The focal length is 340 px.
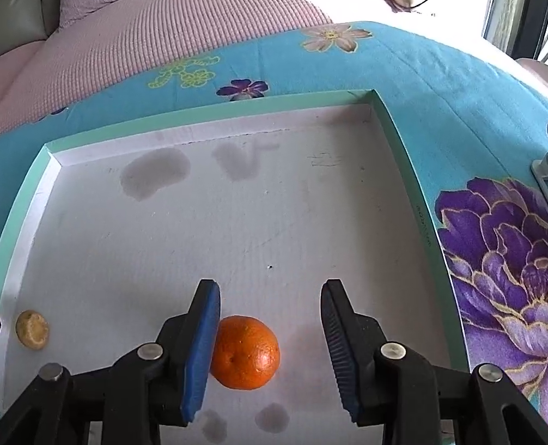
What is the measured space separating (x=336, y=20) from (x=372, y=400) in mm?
469

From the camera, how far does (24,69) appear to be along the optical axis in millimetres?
475

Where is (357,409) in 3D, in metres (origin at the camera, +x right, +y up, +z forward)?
(0.019, -0.042, 0.065)

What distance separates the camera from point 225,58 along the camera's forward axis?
331 mm

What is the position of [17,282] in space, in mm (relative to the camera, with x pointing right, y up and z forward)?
(-200, -50, 203)

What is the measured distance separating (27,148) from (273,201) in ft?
1.001

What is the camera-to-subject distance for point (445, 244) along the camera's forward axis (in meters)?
0.183

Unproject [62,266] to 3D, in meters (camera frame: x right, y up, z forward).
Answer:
(-0.155, -0.034, 0.209)

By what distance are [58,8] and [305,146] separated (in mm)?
911

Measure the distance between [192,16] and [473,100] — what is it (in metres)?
0.389

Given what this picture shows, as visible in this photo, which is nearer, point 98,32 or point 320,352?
point 320,352

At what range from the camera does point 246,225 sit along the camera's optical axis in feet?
0.691

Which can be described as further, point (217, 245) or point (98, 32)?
point (98, 32)

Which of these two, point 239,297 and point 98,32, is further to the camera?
point 98,32

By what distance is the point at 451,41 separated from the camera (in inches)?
12.09

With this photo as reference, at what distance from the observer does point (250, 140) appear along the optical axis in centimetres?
25.1

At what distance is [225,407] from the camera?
153 mm

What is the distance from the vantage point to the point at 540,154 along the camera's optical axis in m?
0.206

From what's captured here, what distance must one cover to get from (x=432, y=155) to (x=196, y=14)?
388mm

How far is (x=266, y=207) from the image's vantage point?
0.216 metres

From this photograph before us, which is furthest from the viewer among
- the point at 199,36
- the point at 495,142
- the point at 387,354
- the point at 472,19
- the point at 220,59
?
the point at 472,19

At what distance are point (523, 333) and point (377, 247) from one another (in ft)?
0.352

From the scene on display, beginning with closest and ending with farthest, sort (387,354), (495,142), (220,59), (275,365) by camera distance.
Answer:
(387,354) → (275,365) → (495,142) → (220,59)
